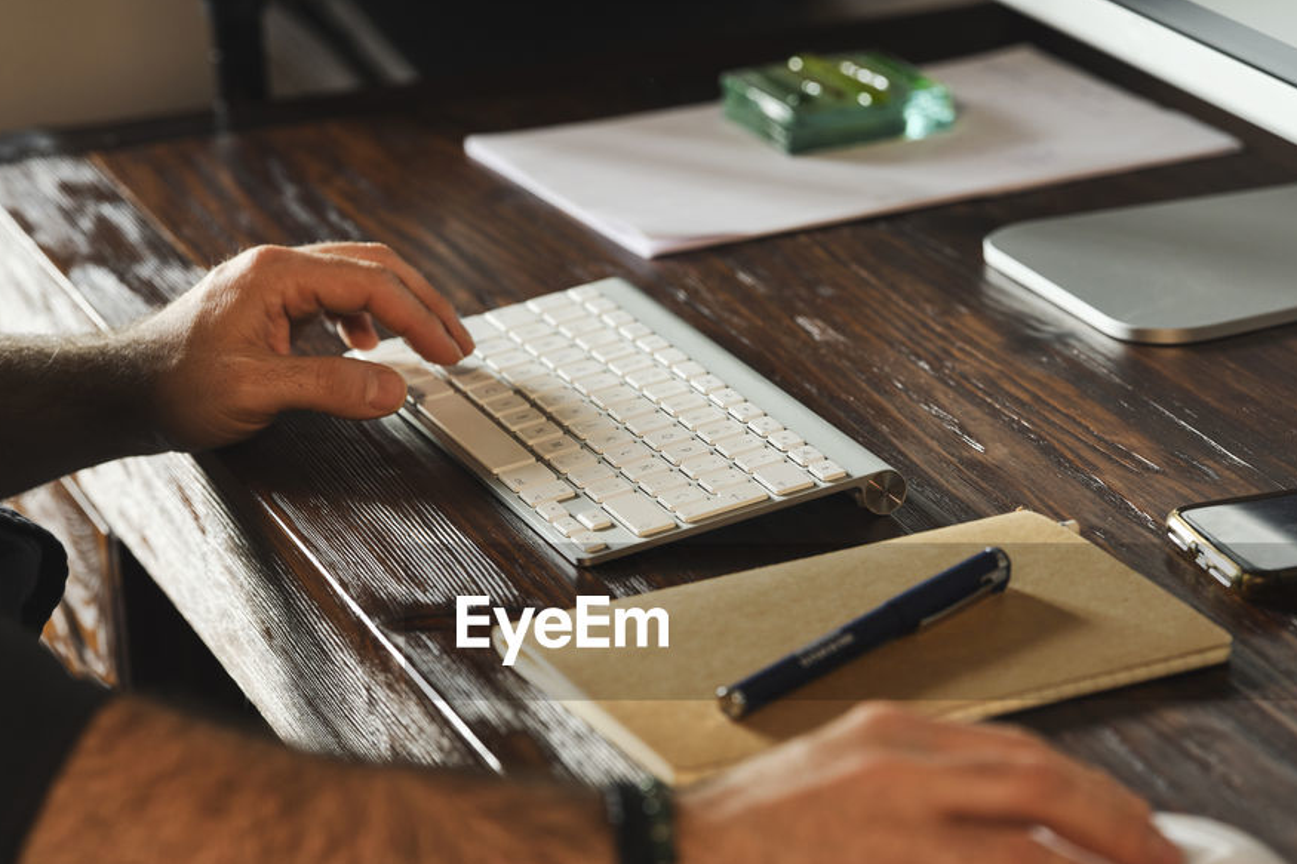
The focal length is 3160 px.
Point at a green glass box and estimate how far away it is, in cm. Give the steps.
Pixel: (836, 100)
Edges: (722, 100), (952, 101)
Apparent span = sqrt((952 - 722)**2 + (101 - 100)**2) = 230 px
True span ~ 9.9 cm
Depth = focal length * true span / apparent span = 3160 * 9.9 / 230 = 136.0 cm
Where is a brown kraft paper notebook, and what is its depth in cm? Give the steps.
Pixel: (921, 673)
Edges: (540, 683), (1217, 627)
Apparent span = sqrt((1217 - 540)**2 + (683 - 627)**2) = 679 px
True span ~ 19.6 cm
Depth = focal length * true span / apparent span = 3160 * 19.6 / 679 = 91.2 cm
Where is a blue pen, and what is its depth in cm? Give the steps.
Pixel: (872, 632)
Edges: (724, 707), (1008, 559)
Apparent span = sqrt((1008 - 724)**2 + (707 - 559)**2) = 320 px
True span ~ 9.2 cm
Depth = focal length * true span / apparent span = 3160 * 9.2 / 320 = 90.8 cm
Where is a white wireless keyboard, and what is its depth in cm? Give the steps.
Pixel: (627, 424)
Edges: (362, 356), (904, 489)
Apparent span = sqrt((904 - 362)**2 + (489 - 356)**2) = 558 px
True span ~ 18.5 cm
Depth = focal length * true span / apparent span = 3160 * 18.5 / 558 = 104.8 cm
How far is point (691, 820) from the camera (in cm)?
81.2
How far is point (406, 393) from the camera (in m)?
1.078
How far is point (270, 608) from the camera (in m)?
1.036
